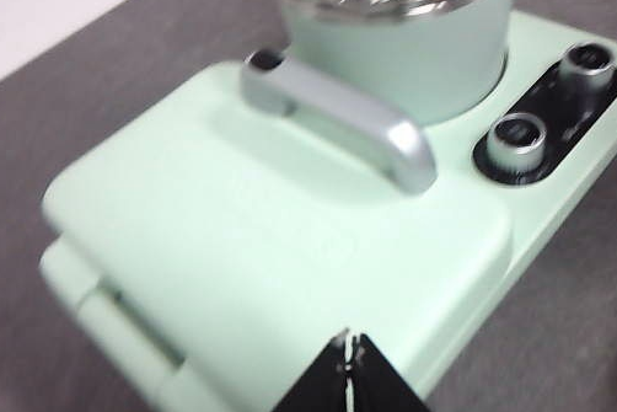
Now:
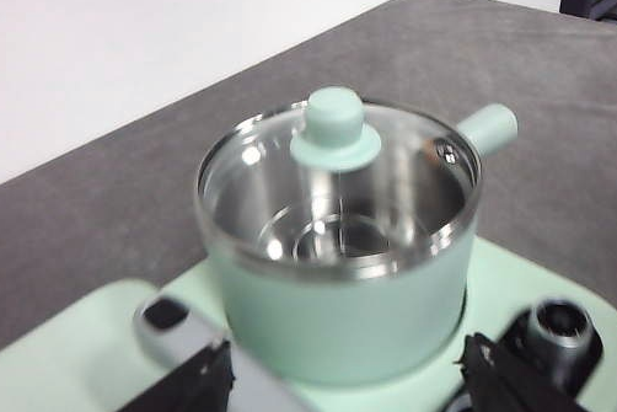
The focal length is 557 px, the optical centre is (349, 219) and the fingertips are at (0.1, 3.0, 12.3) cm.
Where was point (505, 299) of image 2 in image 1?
[541, 55]
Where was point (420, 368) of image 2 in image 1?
[469, 110]
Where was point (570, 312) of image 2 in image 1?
[598, 51]
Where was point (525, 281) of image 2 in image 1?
[558, 38]
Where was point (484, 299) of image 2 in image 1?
[523, 59]
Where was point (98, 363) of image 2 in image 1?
[217, 114]
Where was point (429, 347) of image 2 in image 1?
[475, 91]
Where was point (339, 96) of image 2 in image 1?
out of view
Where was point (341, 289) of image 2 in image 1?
[400, 25]
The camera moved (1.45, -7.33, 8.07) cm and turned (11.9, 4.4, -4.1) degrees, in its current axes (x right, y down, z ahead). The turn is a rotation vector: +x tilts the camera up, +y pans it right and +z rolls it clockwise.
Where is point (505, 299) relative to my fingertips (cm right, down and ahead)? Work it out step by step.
Match in image 1: (541, 55)
Lens distortion: small
Corrected for the turn = (541, 55) rotated by (-11.9, -4.4, 4.1) degrees = (495, 189)
Parallax in y = 189 - 299 = -110 px
Pixels from centre = 189 - 219 = -30 px
Depth = (focal length × move down - pixels from centre × move ahead) / parallax = (557 × (-7.33) - (-30) × 8.07) / (-110) = (-4082.81 - (-242.1)) / (-110) = -3840.71 / (-110) = 34.9 cm
Right of the camera = (x - centre x) × depth / focal length = (505 - 349) × 34.9 / 557 = 9.8 cm
Down from the camera = (y - centre y) × depth / focal length = (299 - 219) × 34.9 / 557 = 5.0 cm
Offset = (right, down, depth) - fingertips = (9.8, 5.0, 34.9) - (0.1, 3.0, 12.3) = (9.7, 2.0, 22.6) cm
Would the fingertips close on that exact spot? no
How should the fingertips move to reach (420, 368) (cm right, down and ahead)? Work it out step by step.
Match in image 1: (469, 110)
Lens distortion: small
Corrected for the turn = (469, 110) rotated by (-11.9, -4.4, 4.1) degrees = (426, 235)
Parallax in y = 235 - 368 = -133 px
Pixels from centre = 235 - 219 = 16 px
Depth = (focal length × move down - pixels from centre × move ahead) / parallax = (557 × (-7.33) - 16 × 8.07) / (-133) = (-4082.81 - 129.12) / (-133) = -4211.93 / (-133) = 31.7 cm
Right of the camera = (x - centre x) × depth / focal length = (420 - 349) × 31.7 / 557 = 4.0 cm
Down from the camera = (y - centre y) × depth / focal length = (368 - 219) × 31.7 / 557 = 8.5 cm
Offset = (right, down, depth) - fingertips = (4.0, 8.5, 31.7) - (0.1, 3.0, 12.3) = (3.9, 5.5, 19.4) cm
Would the fingertips close on that exact spot? no
